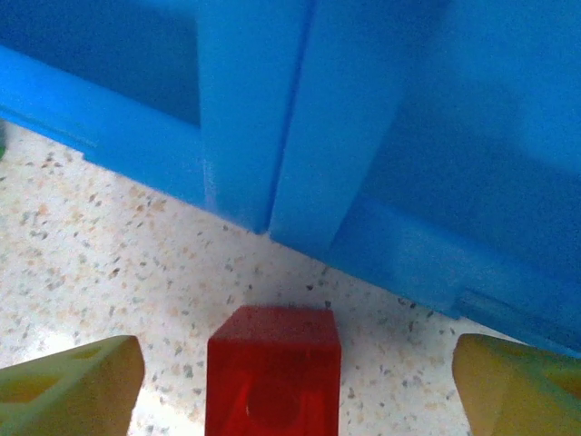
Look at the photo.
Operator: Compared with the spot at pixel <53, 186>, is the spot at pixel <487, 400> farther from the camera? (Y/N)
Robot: N.
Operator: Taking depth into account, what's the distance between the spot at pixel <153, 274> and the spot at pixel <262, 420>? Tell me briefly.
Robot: Close to 6.8 centimeters.
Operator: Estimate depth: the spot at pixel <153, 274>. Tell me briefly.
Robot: About 12.8 centimeters from the camera.
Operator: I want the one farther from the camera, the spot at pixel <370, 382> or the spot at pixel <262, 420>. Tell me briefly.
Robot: The spot at pixel <370, 382>, by depth.
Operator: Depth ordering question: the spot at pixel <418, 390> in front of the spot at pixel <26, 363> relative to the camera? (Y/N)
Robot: N.
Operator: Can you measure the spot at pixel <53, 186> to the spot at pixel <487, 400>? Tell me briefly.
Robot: 15.2 centimeters or so.
